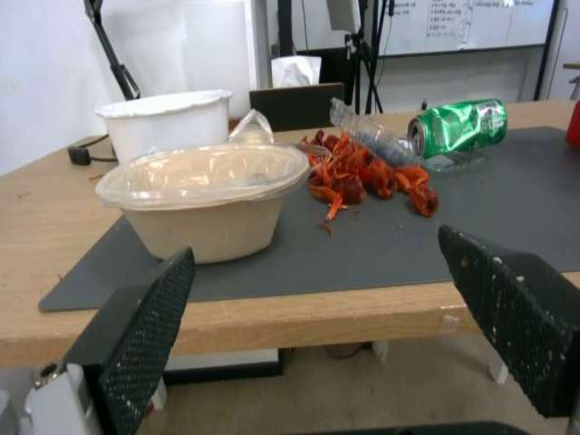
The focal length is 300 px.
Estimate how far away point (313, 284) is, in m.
0.261
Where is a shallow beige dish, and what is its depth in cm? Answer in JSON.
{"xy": [210, 200], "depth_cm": 23.2}
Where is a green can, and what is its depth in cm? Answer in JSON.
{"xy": [466, 125], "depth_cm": 45.8}
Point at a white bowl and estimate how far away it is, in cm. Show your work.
Position in the image: (172, 121)
Edges: (109, 135), (228, 110)
Size in pixels = √((228 − 109)² + (135 − 110)²) = 122 px
Actual size ≈ 18.9 cm
Distance from the camera = focal length × actual size / size in pixels = 300 × 18.9 / 122 = 46.5 cm
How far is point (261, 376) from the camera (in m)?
1.165
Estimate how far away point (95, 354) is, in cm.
6.9
